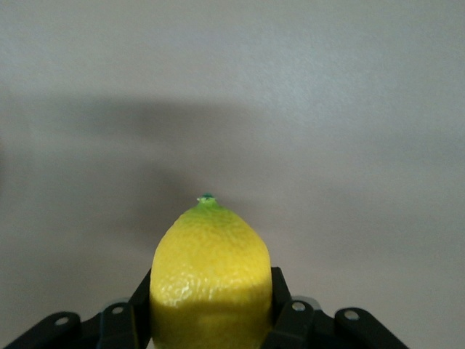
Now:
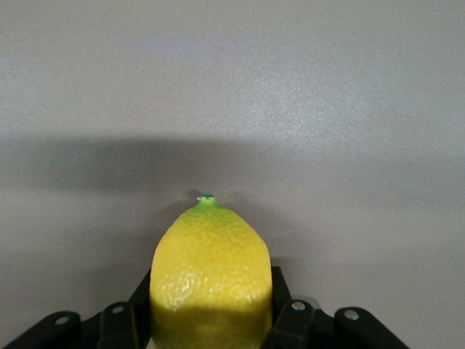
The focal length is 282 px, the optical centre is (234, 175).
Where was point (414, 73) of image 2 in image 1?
[399, 115]
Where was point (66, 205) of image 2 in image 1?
[183, 187]
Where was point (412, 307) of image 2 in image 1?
[385, 254]
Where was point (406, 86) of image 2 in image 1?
[393, 123]
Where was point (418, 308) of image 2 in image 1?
[388, 255]
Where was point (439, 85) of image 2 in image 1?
[414, 123]
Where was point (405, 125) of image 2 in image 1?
[390, 147]
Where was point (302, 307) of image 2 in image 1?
on the gripper
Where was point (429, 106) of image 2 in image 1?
[406, 136]
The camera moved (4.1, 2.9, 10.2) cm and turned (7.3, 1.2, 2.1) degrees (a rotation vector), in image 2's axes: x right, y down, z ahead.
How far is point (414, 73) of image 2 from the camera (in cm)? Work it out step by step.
In image 1: (399, 115)
Lens distortion: small
Corrected for the turn = (399, 115) rotated by (-7.3, -1.2, -2.1) degrees = (386, 147)
Shift in y = 147 - 73 = 74 px
Pixels from centre = 147 - 175 = -28 px
Depth = (focal length * move down - pixels from centre * move ahead) / shift = (282 * 2.9 - (-28) * 10.2) / 74 = (817.8 - (-285.6)) / 74 = 1103.4 / 74 = 14.9 cm
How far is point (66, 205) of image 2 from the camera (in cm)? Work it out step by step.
In image 1: (183, 187)
Lens distortion: small
Corrected for the turn = (183, 187) rotated by (-7.3, -1.2, -2.1) degrees = (177, 226)
Shift in x = 177 - 66 = 111 px
Pixels from centre = 177 - 234 = -57 px
Depth = (focal length * move right - pixels from centre * move ahead) / shift = (282 * 4.1 - (-57) * 10.2) / 111 = (1156.2 - (-581.4)) / 111 = 1737.6 / 111 = 15.7 cm
